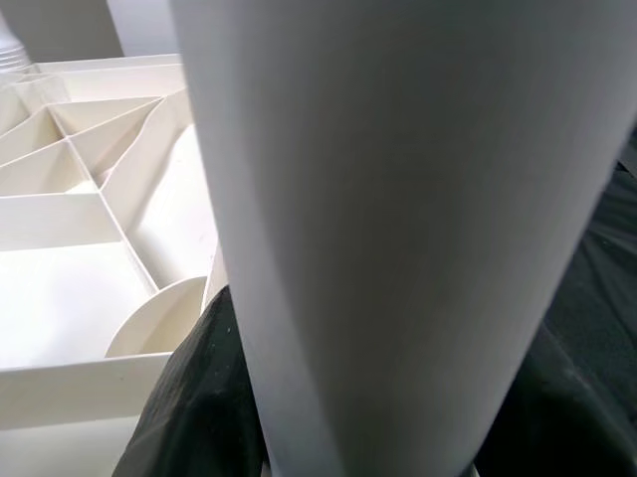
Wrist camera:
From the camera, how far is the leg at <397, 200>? 50 mm
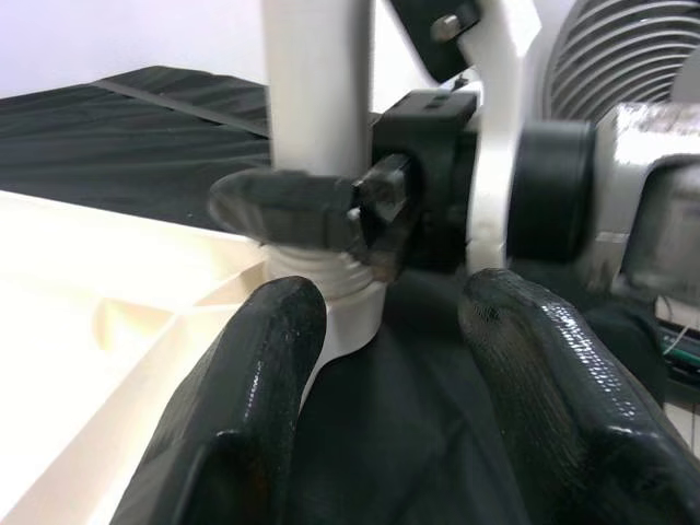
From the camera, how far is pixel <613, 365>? 62 mm
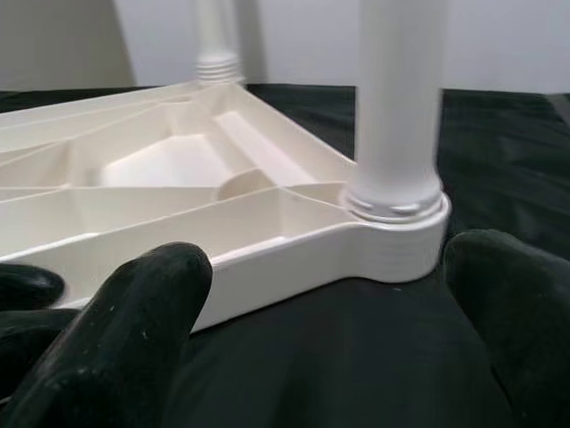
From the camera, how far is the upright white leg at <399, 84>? 168 mm
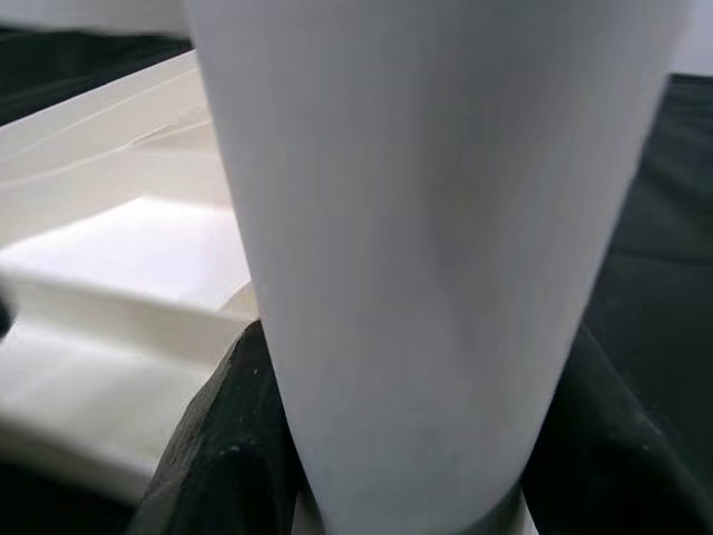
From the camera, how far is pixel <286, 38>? 44 mm
